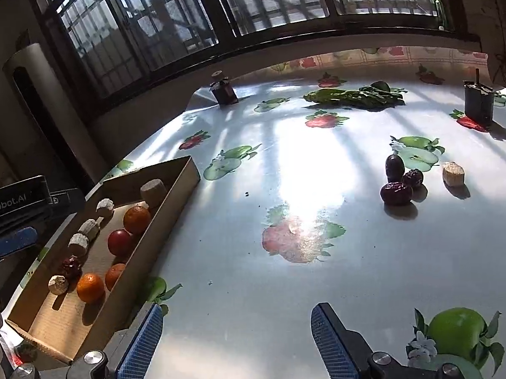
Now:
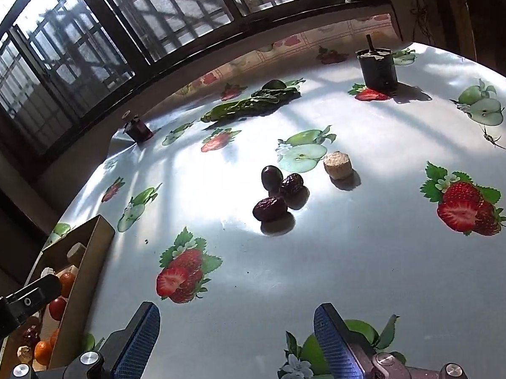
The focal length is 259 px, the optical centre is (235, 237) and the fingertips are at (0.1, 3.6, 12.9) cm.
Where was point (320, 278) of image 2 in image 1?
[442, 267]
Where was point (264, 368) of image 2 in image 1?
[393, 341]
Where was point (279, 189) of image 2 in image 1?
[401, 179]
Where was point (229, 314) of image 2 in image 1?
[356, 283]
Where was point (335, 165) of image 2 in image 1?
[454, 173]
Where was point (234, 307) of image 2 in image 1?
[361, 277]
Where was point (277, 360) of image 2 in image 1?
[406, 335]
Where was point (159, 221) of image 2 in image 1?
[261, 178]
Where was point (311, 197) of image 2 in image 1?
[429, 194]
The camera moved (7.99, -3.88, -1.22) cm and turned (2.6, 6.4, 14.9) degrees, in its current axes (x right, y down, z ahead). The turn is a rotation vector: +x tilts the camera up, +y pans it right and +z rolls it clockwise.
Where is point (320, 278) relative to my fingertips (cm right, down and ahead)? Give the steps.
In image 1: (442, 267)
Lens distortion: too large to triangulate
Estimated depth ~ 17.6 cm
Right of the camera ~ 6.1 cm
Down from the camera ~ 3.0 cm
From the fingertips = (right, down, depth) - fingertips = (6.1, 3.0, 17.6) - (0.1, 3.6, 12.9) = (6.0, -0.6, 4.7) cm
Between the fingers? no
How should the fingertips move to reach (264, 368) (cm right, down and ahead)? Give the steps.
In image 1: (393, 341)
Lens distortion: too large to triangulate
Estimated depth ~ 15.1 cm
Right of the camera ~ 1.9 cm
Down from the camera ~ 8.5 cm
From the fingertips = (right, down, depth) - fingertips = (1.9, 8.5, 15.1) - (0.1, 3.6, 12.9) = (1.8, 4.9, 2.2) cm
Between the fingers? no
